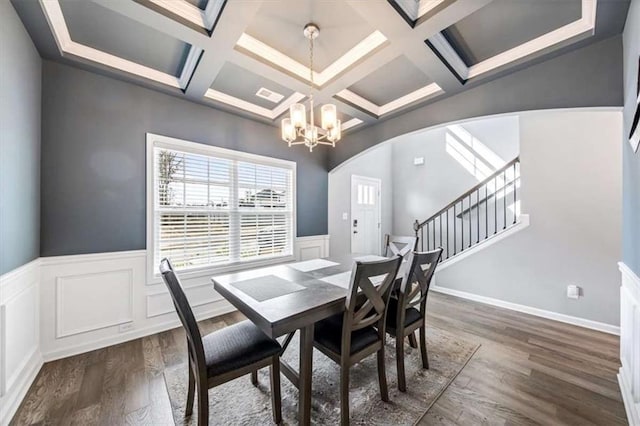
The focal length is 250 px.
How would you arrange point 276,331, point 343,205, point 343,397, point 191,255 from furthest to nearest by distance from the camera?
1. point 343,205
2. point 191,255
3. point 343,397
4. point 276,331

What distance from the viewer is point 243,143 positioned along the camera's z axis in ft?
11.2

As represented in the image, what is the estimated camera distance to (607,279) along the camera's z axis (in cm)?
278

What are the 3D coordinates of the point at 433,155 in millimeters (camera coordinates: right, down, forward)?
(2491, -1262, 5414)

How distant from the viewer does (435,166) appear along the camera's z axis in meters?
5.38

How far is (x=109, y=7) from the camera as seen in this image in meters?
1.63

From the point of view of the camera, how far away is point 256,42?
84.0 inches

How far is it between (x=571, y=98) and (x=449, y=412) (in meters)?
2.65

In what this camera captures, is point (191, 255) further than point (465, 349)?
Yes

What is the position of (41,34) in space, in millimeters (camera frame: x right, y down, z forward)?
(-2101, -1347, 1861)

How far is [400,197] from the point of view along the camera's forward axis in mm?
6035

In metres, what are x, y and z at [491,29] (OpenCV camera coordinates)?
(1.34, -1.44, 1.93)

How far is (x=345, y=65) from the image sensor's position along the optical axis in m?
2.38

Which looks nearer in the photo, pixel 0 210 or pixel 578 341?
pixel 0 210

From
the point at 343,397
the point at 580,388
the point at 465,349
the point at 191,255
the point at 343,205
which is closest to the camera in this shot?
the point at 343,397

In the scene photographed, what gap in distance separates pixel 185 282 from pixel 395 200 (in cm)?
486

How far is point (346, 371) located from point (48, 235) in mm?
2756

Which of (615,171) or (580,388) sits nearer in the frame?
(580,388)

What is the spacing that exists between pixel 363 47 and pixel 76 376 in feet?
11.9

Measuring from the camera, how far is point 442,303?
141 inches

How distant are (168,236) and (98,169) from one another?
3.00ft

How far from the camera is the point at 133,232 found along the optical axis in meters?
2.59

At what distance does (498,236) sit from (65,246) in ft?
16.5
